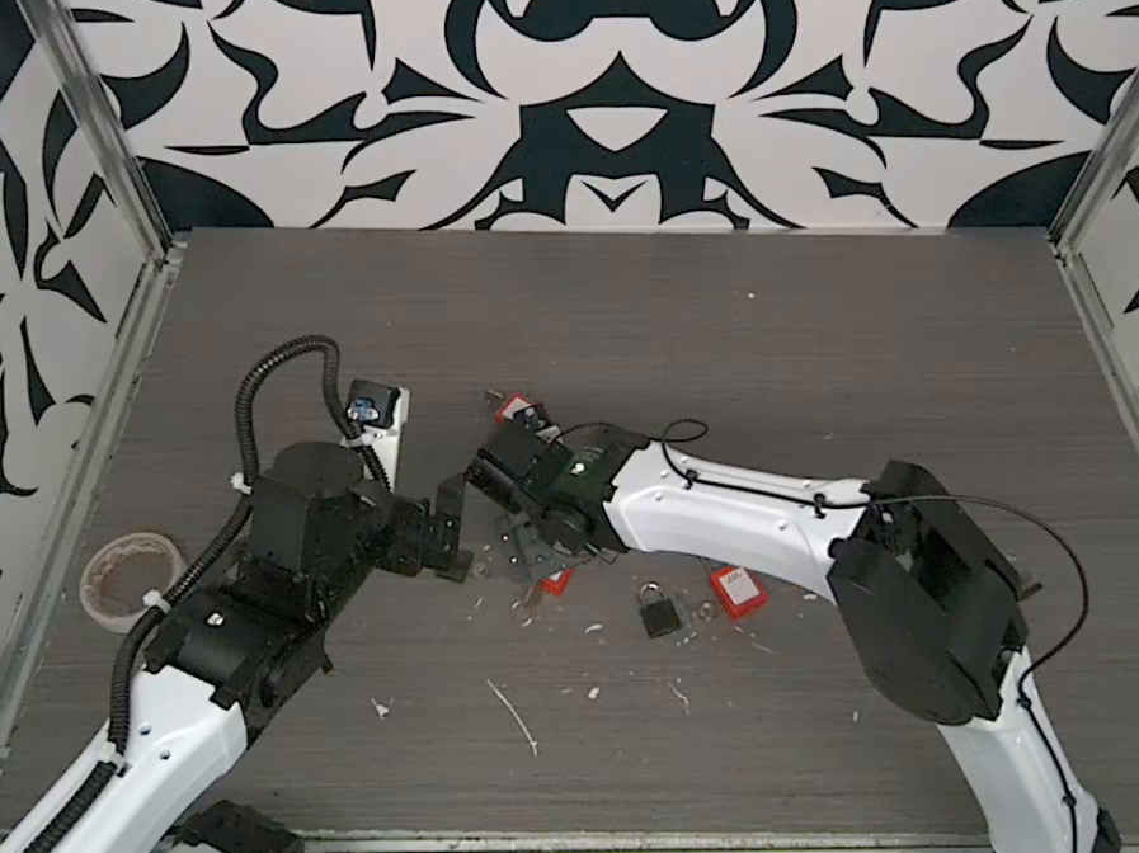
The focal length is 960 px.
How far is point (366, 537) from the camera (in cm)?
67.9
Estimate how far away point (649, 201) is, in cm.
125.4
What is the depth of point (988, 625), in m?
0.567
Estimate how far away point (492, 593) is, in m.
0.939
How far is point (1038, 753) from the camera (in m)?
0.592
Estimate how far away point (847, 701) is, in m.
0.868
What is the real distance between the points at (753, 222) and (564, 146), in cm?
28.5
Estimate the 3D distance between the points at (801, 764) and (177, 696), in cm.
53.5
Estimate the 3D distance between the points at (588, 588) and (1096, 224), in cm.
82.6
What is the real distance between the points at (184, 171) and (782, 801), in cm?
98.7
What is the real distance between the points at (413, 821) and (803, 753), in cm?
33.8
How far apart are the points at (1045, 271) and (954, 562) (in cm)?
80.4
